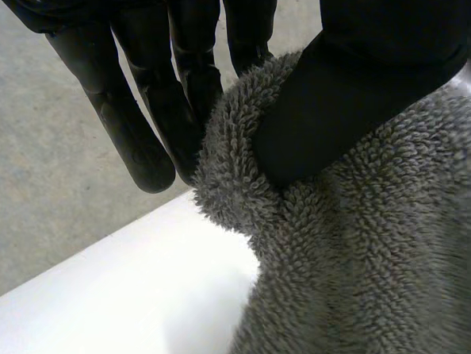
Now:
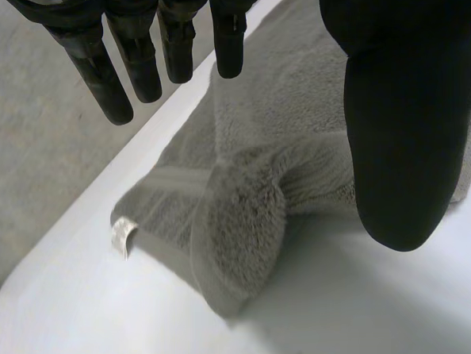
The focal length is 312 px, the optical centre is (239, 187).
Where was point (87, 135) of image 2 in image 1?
[88, 207]
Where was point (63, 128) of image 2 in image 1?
[66, 194]
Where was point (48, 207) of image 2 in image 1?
[17, 268]
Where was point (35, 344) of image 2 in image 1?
out of view
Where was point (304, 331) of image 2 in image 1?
out of view
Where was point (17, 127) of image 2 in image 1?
[22, 181]
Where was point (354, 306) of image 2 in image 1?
out of view
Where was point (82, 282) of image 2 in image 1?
out of view
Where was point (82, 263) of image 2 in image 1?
out of view
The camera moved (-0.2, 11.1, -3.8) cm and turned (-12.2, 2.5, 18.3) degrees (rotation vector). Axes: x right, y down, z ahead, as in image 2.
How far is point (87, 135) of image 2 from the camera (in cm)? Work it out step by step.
Match in image 1: (88, 207)
Lens distortion: small
Without the rotation = (88, 207) rotated by (12.2, -2.5, -18.3) degrees = (76, 191)
Parallax in y = 191 - 135 = 56 px
Pixels from centre = 191 - 187 = 4 px
Depth = (focal length · move down - pixels from centre · move ahead) / parallax = (312 · 11.1 - 4 · (-3.8)) / 56 = (3463.2 - (-15.2)) / 56 = 3478.4 / 56 = 62.1 cm
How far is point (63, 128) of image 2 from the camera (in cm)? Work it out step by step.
Match in image 1: (66, 194)
Lens distortion: small
Without the rotation = (66, 194) rotated by (12.2, -2.5, -18.3) degrees = (49, 185)
Parallax in y = 185 - 128 = 57 px
Pixels from centre = 185 - 187 = -2 px
Depth = (focal length · move down - pixels from centre · move ahead) / parallax = (312 · 11.1 - (-2) · (-3.8)) / 57 = (3463.2 - 7.6) / 57 = 3455.6 / 57 = 60.6 cm
